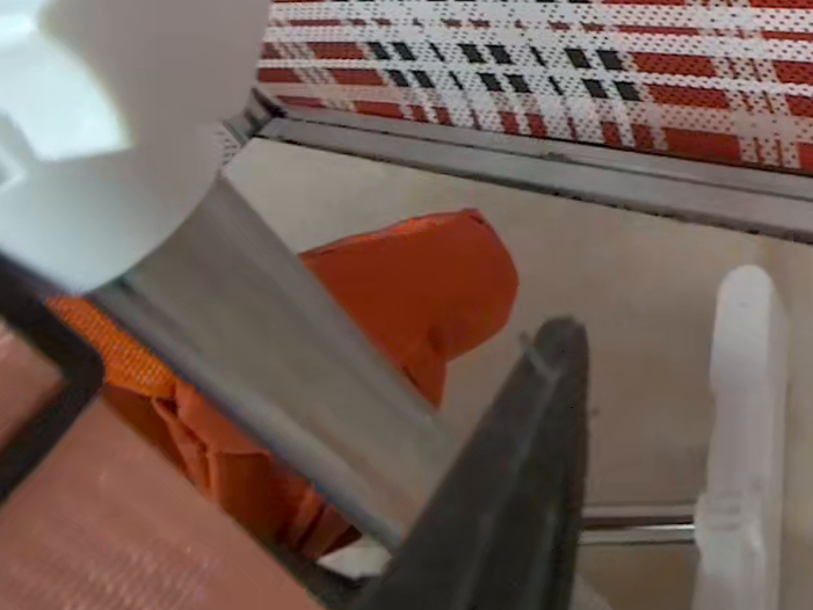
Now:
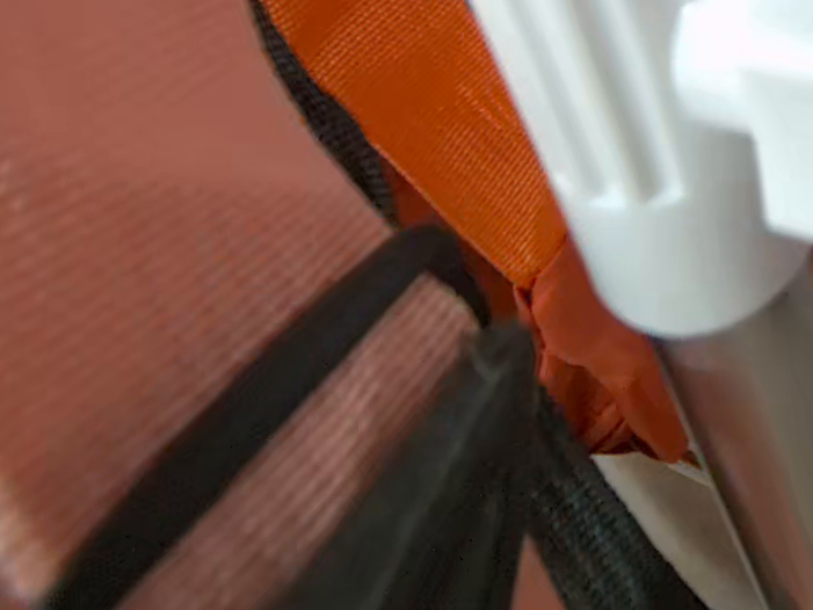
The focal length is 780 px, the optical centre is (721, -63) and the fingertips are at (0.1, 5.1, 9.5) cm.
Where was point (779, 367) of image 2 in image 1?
[221, 304]
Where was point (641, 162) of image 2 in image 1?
out of view
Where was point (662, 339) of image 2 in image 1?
[92, 297]
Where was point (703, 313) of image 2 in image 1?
[105, 265]
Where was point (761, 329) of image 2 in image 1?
[180, 274]
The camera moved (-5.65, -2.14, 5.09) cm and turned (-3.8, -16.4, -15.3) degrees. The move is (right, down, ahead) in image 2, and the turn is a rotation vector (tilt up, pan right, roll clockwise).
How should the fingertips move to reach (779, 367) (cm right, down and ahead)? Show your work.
In image 1: (221, 304)
Lens distortion: small
Without the rotation = (221, 304) rotated by (3.8, 16.4, 15.3) degrees = (441, 105)
Disparity in x = 441 − 779 = -338 px
Pixels from centre = 441 − 721 = -280 px
Depth = (focal length × move right − pixels from centre × move ahead) / disparity = (780 × (-5.65) − (-280) × 5.09) / (-338) = (-4407 − (-1425.2)) / (-338) = -2981.8 / (-338) = 8.8 cm
Right of the camera ≈ 0.7 cm
Down from the camera ≈ 4.5 cm
Offset = (right, down, depth) − fingertips = (0.7, 4.5, 8.8) − (0.1, 5.1, 9.5) = (0.6, -0.6, -0.7) cm
Between the fingers? yes
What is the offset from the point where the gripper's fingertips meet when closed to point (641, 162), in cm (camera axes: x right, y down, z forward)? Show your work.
In image 1: out of view, so can't triangulate
Depth by eye ≈ 6.8 cm
Right of the camera ≈ -0.7 cm
Down from the camera ≈ 1.8 cm
Offset = (right, down, depth) − fingertips = (-0.7, 1.8, 6.8) − (0.1, 5.1, 9.5) = (-0.8, -3.3, -2.7) cm
Between the fingers? no
